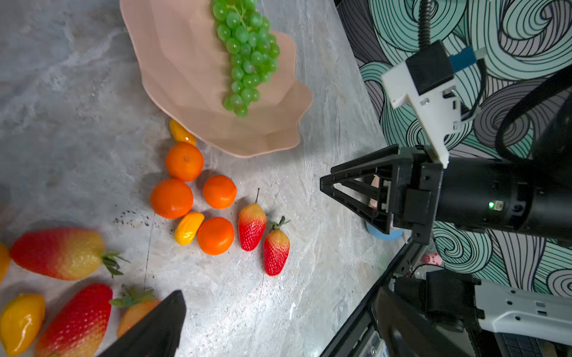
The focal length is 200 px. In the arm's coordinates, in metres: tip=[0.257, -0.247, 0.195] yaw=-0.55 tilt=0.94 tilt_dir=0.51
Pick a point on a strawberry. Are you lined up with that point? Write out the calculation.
Strawberry: at (72, 337)
Spot straight below the gripper: (193, 272)
Offset right in the image ≈ -0.091 m
Offset up in the image ≈ -0.038 m
Image right, in the arm's axes = (cos(yaw), sin(yaw)) = (cos(-0.55), sin(-0.55)) = (0.853, -0.523)
Image up, in the arm's axes = (-sin(yaw), cos(yaw)) = (0.523, 0.853)
Move = offset right · image right + offset up · image up = -0.091 · (0.853, -0.523) + (-0.038) · (0.523, 0.853) = (-0.097, 0.015) m
Goal = tip + move = (0.257, -0.247) + (-0.097, 0.015) = (0.160, -0.232) m
Distance to move = √((-0.097)² + 0.015²) = 0.098 m
Lined up (within 0.02 m)? 0.098 ≥ 0.02, so no
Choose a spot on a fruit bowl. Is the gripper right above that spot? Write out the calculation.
Fruit bowl: at (183, 57)
Spot straight below the gripper: (193, 272)
Offset right in the image ≈ -0.048 m
Offset up in the image ≈ 0.262 m
Image right, in the arm's axes = (cos(yaw), sin(yaw)) = (cos(-0.55), sin(-0.55)) = (0.853, -0.523)
Image up, in the arm's axes = (-sin(yaw), cos(yaw)) = (0.523, 0.853)
Move = offset right · image right + offset up · image up = -0.048 · (0.853, -0.523) + 0.262 · (0.523, 0.853) = (0.096, 0.249) m
Goal = tip + move = (0.257, -0.247) + (0.096, 0.249) = (0.353, 0.002) m
Distance to move = √(0.096² + 0.249²) = 0.267 m
Lined up (within 0.02 m)? 0.267 ≥ 0.02, so no
